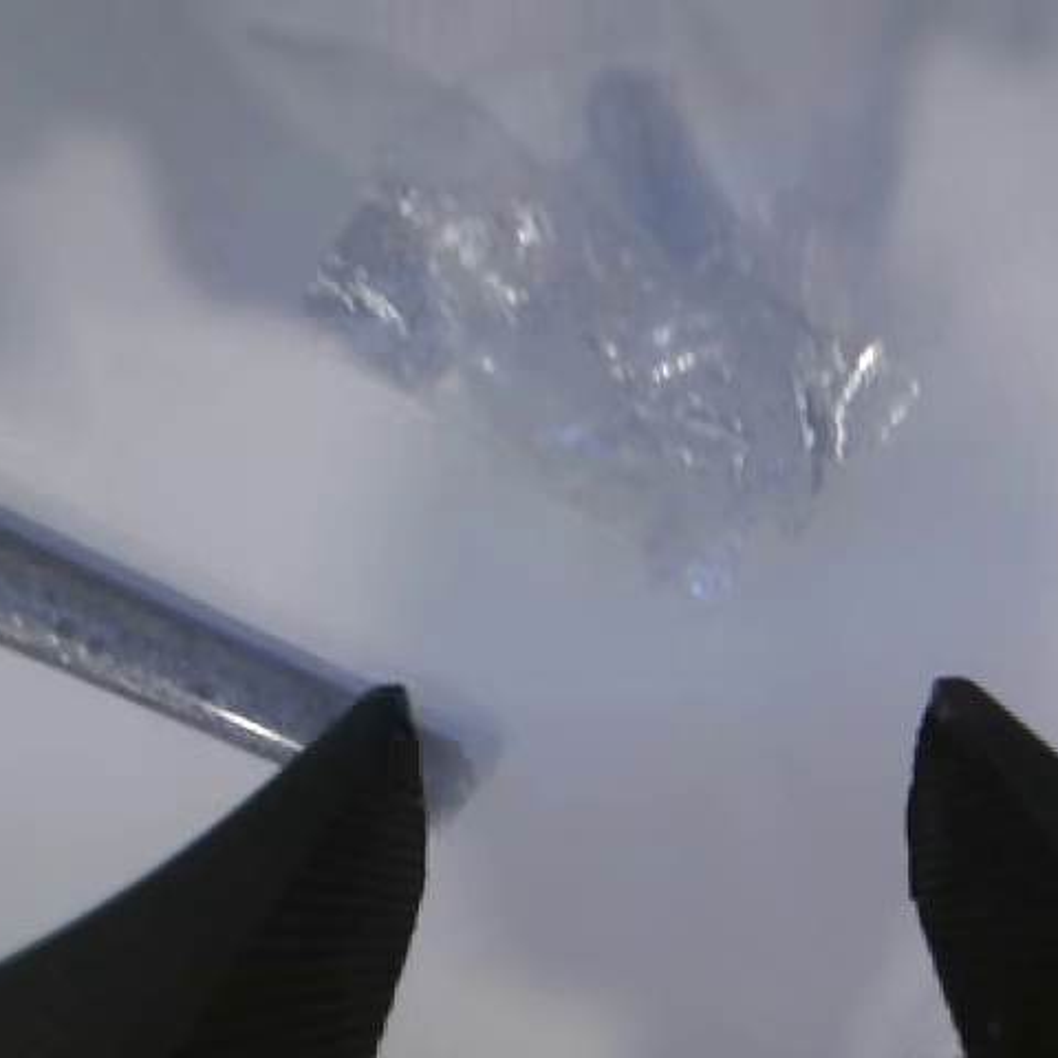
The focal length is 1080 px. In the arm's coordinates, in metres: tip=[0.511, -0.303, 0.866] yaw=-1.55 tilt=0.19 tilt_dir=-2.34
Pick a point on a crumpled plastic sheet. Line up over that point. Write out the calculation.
Crumpled plastic sheet: at (627, 364)
Where the gripper would land: (599, 415)
Error right in the image ≈ 0.004 m
Error up in the image ≈ 0.009 m
Image right, in the arm's axes = (cos(yaw), sin(yaw)) = (cos(-1.55), sin(-1.55)) = (0.021, -1.000)
Image up, in the arm's axes = (-sin(yaw), cos(yaw)) = (1.000, 0.021)
Move = error right · image right + error up · image up = 0.004 · (0.021, -1.000) + 0.009 · (1.000, 0.021) = (0.009, -0.004) m
Goal = tip + move = (0.511, -0.303) + (0.009, -0.004) = (0.520, -0.307) m
Length of the move = √(0.009² + (-0.004)²) = 0.010 m
Lined up already (within 0.02 m)? 0.010 < 0.02, so yes
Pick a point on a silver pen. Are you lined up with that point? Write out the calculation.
Silver pen: at (175, 640)
Where the gripper would land: (599, 415)
Error right in the image ≈ -0.072 m
Error up in the image ≈ -0.032 m
Image right, in the arm's axes = (cos(yaw), sin(yaw)) = (cos(-1.55), sin(-1.55)) = (0.021, -1.000)
Image up, in the arm's axes = (-sin(yaw), cos(yaw)) = (1.000, 0.021)
Move = error right · image right + error up · image up = -0.072 · (0.021, -1.000) + (-0.032) · (1.000, 0.021) = (-0.034, 0.071) m
Goal = tip + move = (0.511, -0.303) + (-0.034, 0.071) = (0.477, -0.232) m
Length of the move = √((-0.034)² + 0.071²) = 0.079 m
Lined up (within 0.02 m)? 0.079 ≥ 0.02, so no
